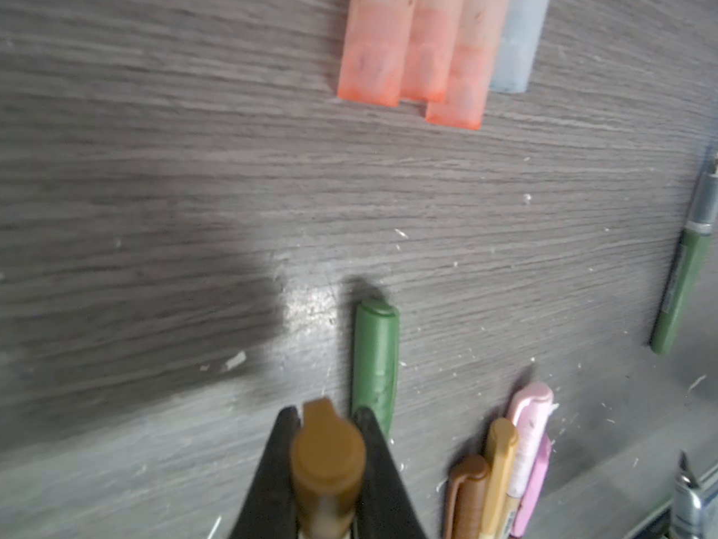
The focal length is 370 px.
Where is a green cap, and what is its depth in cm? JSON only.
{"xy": [376, 357], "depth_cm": 11.3}
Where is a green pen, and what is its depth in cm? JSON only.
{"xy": [679, 293], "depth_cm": 22.7}
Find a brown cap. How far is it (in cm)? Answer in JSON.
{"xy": [327, 469], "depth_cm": 6.3}
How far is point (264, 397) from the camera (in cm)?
11.3
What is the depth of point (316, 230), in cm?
10.5
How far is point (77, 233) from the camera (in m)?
0.079
